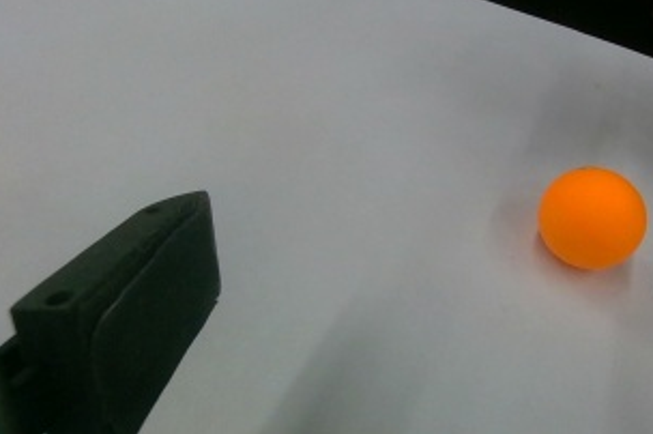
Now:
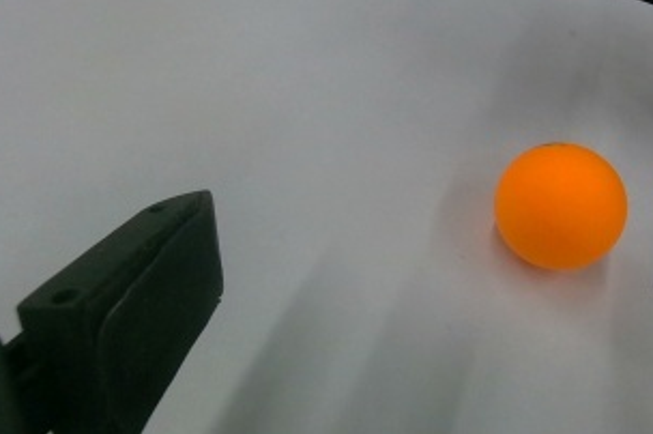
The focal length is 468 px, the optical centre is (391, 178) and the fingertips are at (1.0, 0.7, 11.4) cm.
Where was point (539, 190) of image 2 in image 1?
[576, 202]
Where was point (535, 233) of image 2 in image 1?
[573, 235]
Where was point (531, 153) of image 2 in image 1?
[568, 174]
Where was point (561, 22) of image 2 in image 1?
[587, 76]
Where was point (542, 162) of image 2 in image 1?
[576, 180]
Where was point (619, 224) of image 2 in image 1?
[641, 231]
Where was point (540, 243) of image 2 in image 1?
[576, 244]
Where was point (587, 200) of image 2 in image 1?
[614, 211]
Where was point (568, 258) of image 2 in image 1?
[599, 259]
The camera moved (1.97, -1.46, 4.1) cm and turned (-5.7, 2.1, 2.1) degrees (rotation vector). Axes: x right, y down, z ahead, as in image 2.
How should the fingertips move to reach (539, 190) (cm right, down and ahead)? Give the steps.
Same point in image 1: (576, 202)
Lens distortion: small
Without the rotation = (576, 202) rotated by (5.7, -2.1, -2.1) degrees = (556, 149)
Shift in y = 149 - 190 = -41 px
Pixels from centre = 149 - 178 = -29 px
Depth = (focal length × move down - pixels from centre × move ahead) / shift = (468 × (-1.46) - (-29) × 4.1) / (-41) = (-683.28 - (-118.9)) / (-41) = -564.38 / (-41) = 13.8 cm
Right of the camera = (x - centre x) × depth / focal length = (539 - 391) × 13.8 / 468 = 4.4 cm
Down from the camera = (y - centre y) × depth / focal length = (190 - 178) × 13.8 / 468 = 0.4 cm
Offset = (right, down, depth) - fingertips = (4.4, 0.4, 13.8) - (1.0, 0.7, 11.4) = (3.4, -0.3, 2.4) cm
Between the fingers? no
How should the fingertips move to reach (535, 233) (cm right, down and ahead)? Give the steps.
Same point in image 1: (573, 235)
Lens distortion: small
Without the rotation = (573, 235) rotated by (5.7, -2.1, -2.1) degrees = (554, 181)
Shift in y = 181 - 233 = -52 px
Pixels from centre = 181 - 178 = 3 px
Depth = (focal length × move down - pixels from centre × move ahead) / shift = (468 × (-1.46) - 3 × 4.1) / (-52) = (-683.28 - 12.3) / (-52) = -695.58 / (-52) = 13.4 cm
Right of the camera = (x - centre x) × depth / focal length = (535 - 391) × 13.4 / 468 = 4.1 cm
Down from the camera = (y - centre y) × depth / focal length = (233 - 178) × 13.4 / 468 = 1.6 cm
Offset = (right, down, depth) - fingertips = (4.1, 1.6, 13.4) - (1.0, 0.7, 11.4) = (3.1, 0.9, 2.0) cm
Between the fingers? no
